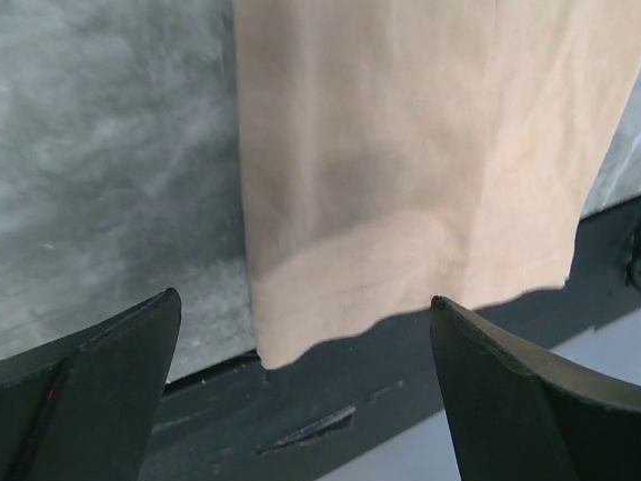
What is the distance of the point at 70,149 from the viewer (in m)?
0.138

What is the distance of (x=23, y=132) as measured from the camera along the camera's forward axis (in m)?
0.131

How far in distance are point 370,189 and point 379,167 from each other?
0.42 inches

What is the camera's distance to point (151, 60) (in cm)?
13.8

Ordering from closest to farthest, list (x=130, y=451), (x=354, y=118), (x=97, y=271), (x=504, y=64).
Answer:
(x=130, y=451), (x=97, y=271), (x=354, y=118), (x=504, y=64)

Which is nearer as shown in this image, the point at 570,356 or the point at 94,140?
the point at 94,140

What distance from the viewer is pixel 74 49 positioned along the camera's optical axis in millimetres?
128

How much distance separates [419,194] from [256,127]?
9.1cm

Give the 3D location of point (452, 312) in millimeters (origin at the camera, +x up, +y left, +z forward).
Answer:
(-21, -38, 124)

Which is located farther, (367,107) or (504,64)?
(504,64)

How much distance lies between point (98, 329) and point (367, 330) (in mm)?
157

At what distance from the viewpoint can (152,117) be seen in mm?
146

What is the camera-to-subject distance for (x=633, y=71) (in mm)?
248

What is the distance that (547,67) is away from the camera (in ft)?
0.712

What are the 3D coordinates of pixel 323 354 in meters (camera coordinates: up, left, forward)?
(-0.061, -0.002, 0.231)

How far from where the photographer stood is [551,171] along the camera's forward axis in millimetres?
254

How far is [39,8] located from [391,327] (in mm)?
207
